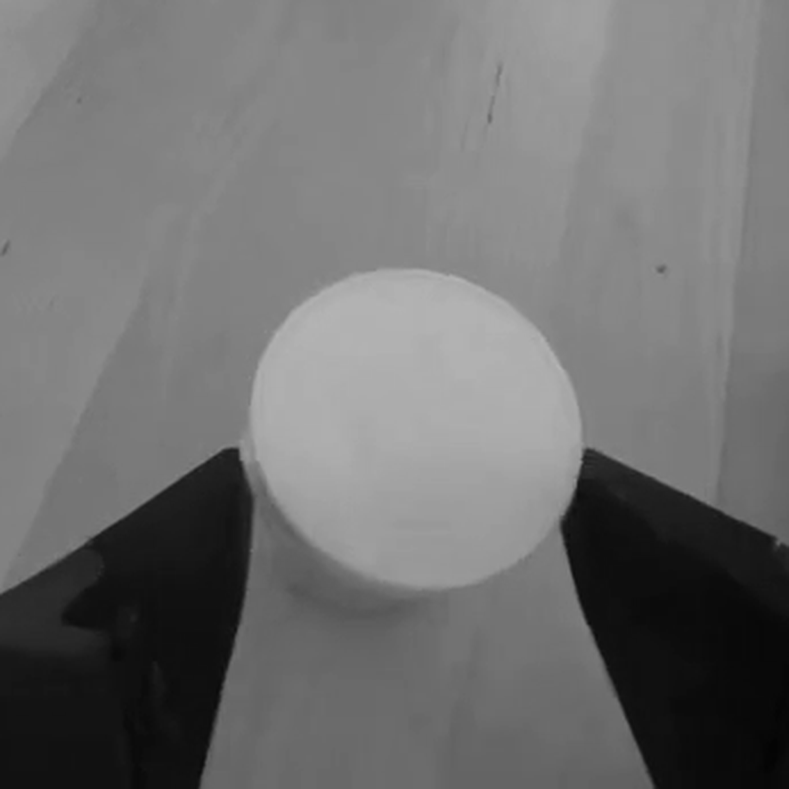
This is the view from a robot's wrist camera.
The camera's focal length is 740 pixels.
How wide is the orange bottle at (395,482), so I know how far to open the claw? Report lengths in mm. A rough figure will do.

44

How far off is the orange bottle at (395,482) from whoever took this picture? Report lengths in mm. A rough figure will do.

92

